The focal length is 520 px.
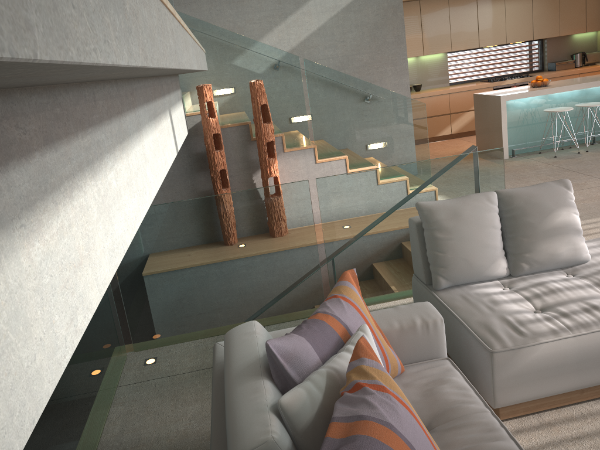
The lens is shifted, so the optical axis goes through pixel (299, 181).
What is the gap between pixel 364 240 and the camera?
11.7 ft

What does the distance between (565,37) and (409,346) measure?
31.5 ft

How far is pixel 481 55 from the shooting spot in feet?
32.5

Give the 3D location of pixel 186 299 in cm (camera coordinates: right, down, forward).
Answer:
(-76, 79, 347)

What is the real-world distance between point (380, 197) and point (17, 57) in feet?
10.8

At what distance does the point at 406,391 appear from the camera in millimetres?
2082

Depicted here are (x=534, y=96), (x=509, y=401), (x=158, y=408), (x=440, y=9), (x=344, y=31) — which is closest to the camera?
(x=509, y=401)

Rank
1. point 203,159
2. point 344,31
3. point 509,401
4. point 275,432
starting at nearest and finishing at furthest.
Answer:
point 275,432, point 509,401, point 203,159, point 344,31

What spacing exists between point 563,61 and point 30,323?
10686mm

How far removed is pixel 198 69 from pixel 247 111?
8.09ft

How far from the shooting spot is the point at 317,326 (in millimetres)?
1876

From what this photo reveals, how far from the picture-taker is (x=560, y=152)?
730 centimetres

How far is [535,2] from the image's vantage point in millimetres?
9286

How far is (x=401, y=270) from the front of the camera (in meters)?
3.66

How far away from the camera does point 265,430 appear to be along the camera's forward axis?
145 centimetres

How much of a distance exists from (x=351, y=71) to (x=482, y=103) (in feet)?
7.38

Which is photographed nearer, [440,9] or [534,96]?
[534,96]

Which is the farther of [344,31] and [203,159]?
[344,31]

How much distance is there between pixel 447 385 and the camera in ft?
6.80

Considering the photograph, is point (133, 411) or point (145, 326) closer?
point (133, 411)

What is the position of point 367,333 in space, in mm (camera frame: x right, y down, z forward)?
(248, 557, 1894)

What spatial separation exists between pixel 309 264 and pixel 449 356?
109 centimetres

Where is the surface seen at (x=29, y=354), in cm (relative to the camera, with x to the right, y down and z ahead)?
(-48, 31, 91)
